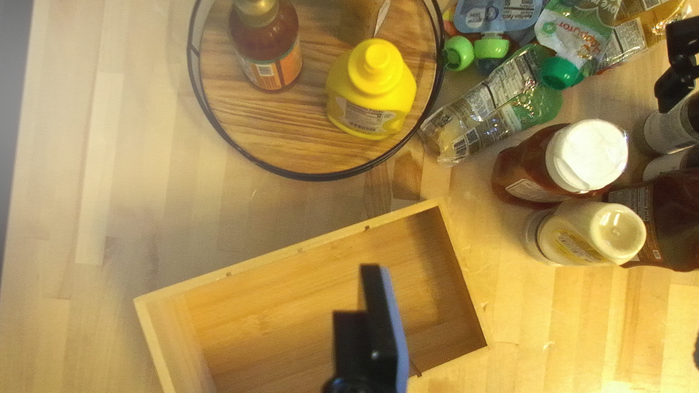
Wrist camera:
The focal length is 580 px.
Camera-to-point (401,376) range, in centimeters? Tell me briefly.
Measured from the camera, point (401,376) is 11.1 cm away.
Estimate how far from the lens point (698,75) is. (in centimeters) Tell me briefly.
Relative to the camera, point (698,75) sits at a depth of 45.0 cm.
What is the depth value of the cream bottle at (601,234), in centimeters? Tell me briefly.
The cream bottle at (601,234) appears at a camera distance of 44.0 cm.
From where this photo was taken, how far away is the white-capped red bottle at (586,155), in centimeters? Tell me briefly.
The estimated depth of the white-capped red bottle at (586,155) from the camera is 43.6 cm.
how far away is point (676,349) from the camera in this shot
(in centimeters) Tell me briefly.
Point (676,349) is at a depth of 57.1 cm.
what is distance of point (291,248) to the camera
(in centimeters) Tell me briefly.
Measured from the camera, point (291,248) is 46.9 cm away.
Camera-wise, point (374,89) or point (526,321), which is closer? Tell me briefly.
For point (374,89) versus point (526,321), closer to the camera is point (374,89).
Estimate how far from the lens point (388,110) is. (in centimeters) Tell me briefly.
The distance from the camera to point (388,110) is 44.8 cm.
